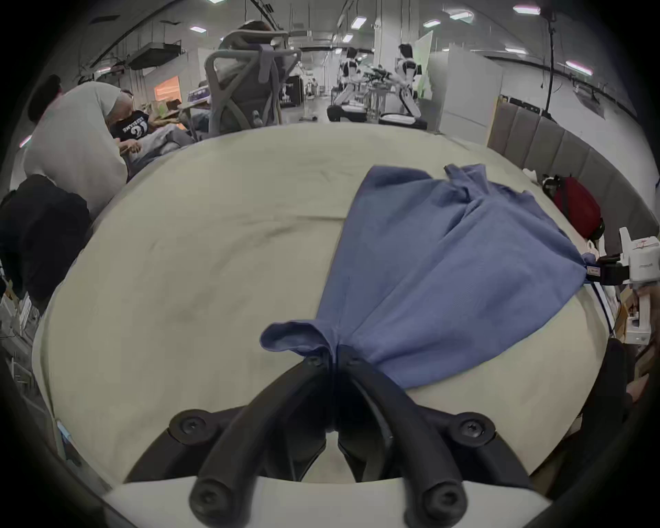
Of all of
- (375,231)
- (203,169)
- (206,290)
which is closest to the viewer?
(206,290)

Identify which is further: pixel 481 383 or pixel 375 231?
pixel 375 231

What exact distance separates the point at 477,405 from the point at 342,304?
0.492ft

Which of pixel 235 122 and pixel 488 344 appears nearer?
pixel 488 344

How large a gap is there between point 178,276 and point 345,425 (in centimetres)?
22.3

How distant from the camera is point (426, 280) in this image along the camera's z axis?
161 mm

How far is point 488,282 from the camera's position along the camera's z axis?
15.1cm

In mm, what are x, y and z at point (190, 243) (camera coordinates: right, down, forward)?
(-188, -29, 219)

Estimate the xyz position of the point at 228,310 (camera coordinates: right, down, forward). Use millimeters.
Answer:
(-92, 42, 159)

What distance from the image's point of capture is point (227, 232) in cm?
22.9

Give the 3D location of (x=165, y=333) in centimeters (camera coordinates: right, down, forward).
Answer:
(-16.2, 6.8, 13.9)

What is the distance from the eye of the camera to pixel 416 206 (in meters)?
0.251

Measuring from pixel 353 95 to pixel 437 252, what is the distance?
13.178 ft

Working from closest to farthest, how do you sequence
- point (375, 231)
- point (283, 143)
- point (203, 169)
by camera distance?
point (375, 231)
point (203, 169)
point (283, 143)

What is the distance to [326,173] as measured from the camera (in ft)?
1.108

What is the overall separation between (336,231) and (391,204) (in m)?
0.089

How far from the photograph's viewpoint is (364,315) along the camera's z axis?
147 millimetres

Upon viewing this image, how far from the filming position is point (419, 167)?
38.2cm

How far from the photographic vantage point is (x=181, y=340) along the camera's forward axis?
137 mm

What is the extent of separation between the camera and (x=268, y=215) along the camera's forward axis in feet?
0.819

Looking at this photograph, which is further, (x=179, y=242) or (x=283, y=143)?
(x=283, y=143)

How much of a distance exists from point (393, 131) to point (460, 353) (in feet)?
2.737

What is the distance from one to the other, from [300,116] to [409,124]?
2.830 m
